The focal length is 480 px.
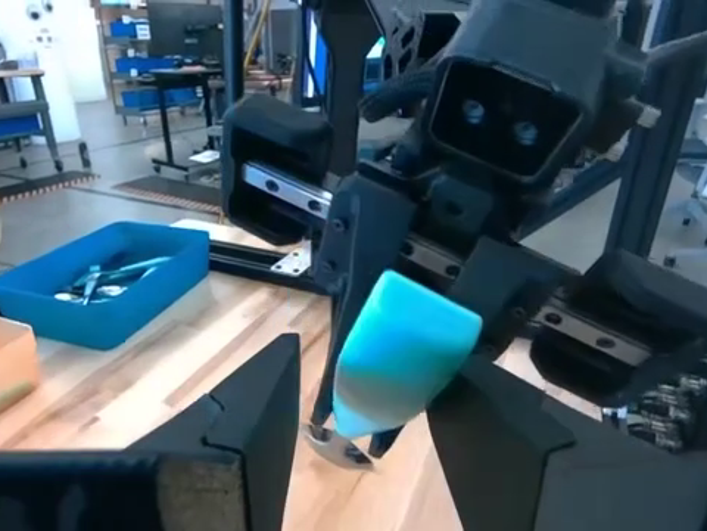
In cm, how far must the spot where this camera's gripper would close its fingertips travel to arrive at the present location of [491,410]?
4.1

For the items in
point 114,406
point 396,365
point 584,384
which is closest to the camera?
point 396,365

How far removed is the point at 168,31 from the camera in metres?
4.21

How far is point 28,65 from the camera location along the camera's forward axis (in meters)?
4.71

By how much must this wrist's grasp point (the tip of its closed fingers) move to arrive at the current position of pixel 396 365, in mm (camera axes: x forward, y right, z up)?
(-17, 7, 1)

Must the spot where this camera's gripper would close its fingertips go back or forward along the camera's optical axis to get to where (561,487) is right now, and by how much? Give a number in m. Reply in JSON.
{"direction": "back", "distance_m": 0.053}

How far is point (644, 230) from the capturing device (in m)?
0.51

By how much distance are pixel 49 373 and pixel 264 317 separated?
0.850 feet

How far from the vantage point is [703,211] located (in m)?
3.41

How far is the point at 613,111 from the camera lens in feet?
0.50

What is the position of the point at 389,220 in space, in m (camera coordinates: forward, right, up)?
(0.165, 0.012, 0.015)

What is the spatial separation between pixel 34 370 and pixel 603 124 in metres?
0.55

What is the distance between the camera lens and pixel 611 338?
0.18m

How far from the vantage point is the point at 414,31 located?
9.78 inches

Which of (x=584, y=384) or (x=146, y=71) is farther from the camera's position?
(x=146, y=71)

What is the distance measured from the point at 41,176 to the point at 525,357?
16.470 ft

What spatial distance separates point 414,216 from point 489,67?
0.06 metres

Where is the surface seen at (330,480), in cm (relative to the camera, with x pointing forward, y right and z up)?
(39.4, -2.0, -17.9)

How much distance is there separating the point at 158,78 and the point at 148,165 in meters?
1.02

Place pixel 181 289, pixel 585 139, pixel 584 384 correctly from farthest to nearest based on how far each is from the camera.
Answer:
1. pixel 181 289
2. pixel 584 384
3. pixel 585 139

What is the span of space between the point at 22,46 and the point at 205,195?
9.954ft

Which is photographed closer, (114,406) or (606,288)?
(606,288)

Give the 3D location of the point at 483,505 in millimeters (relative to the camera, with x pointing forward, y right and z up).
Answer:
(77, 21, -38)

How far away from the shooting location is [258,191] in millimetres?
207

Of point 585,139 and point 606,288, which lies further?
point 606,288

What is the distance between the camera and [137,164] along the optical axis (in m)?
5.00

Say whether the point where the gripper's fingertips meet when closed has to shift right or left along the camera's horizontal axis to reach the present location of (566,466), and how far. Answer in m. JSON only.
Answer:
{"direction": "right", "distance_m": 0.023}
